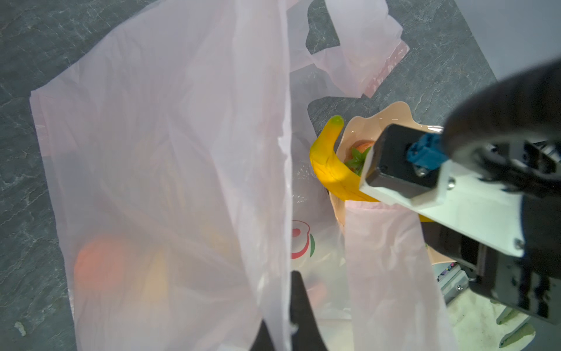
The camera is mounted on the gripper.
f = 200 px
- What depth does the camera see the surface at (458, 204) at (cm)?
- roughly 11.3 centimetres
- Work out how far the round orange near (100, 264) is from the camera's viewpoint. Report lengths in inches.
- roughly 9.8 inches
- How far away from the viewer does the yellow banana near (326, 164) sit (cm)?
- roughly 17.4 centimetres
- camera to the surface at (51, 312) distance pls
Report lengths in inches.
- roughly 9.3 inches
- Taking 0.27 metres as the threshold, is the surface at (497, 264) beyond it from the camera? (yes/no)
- no
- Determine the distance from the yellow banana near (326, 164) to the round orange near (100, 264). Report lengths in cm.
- roughly 30.1 centimetres
